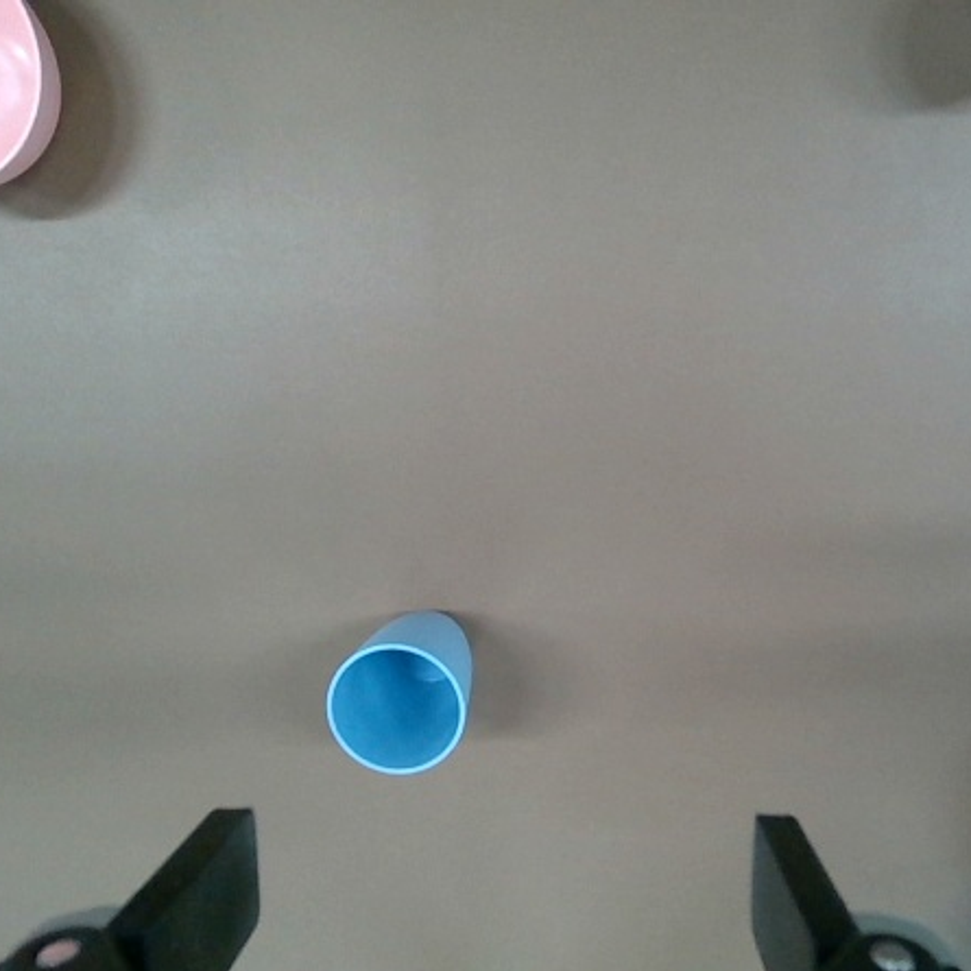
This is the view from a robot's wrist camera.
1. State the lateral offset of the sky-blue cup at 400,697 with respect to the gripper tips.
left 9.4 cm
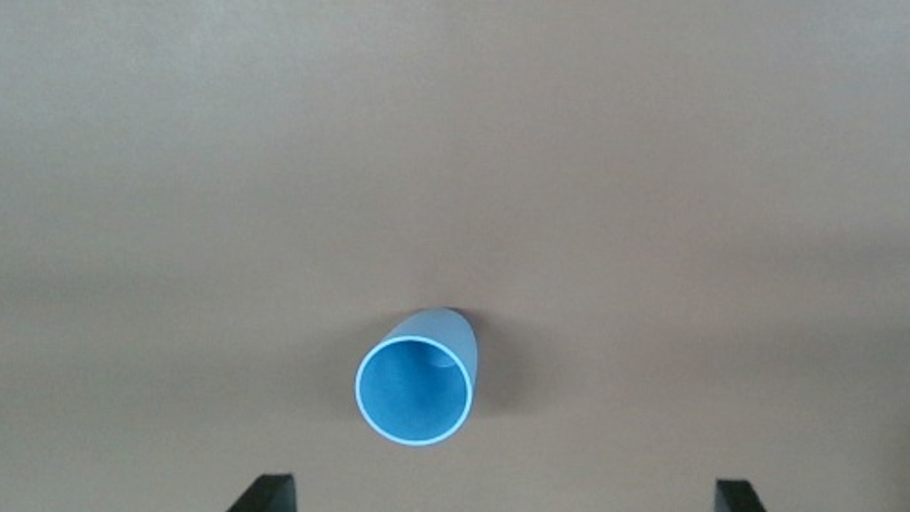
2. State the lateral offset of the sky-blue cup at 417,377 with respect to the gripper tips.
left 9.4 cm
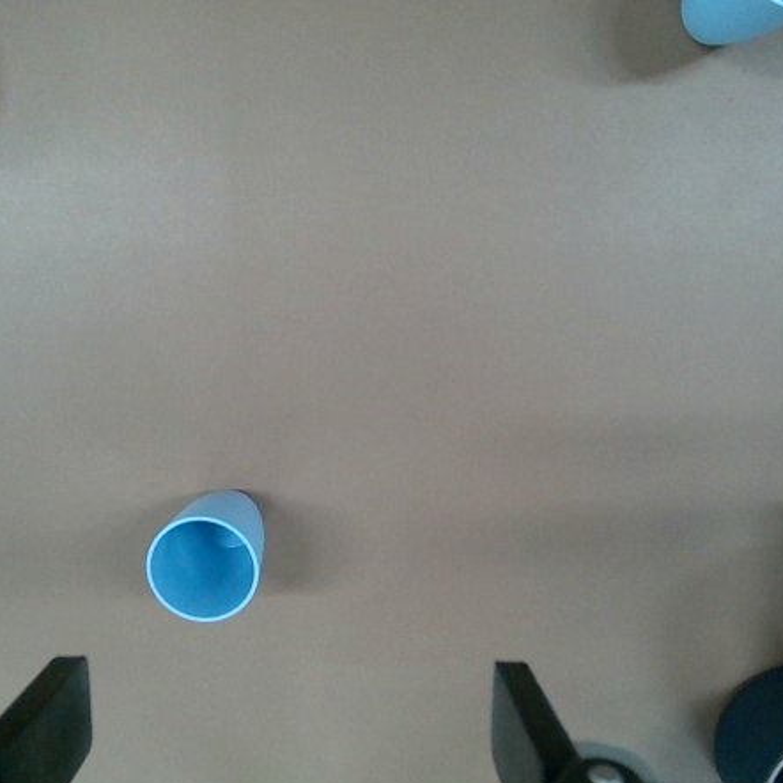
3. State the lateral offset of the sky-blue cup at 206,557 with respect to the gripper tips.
left 9.4 cm
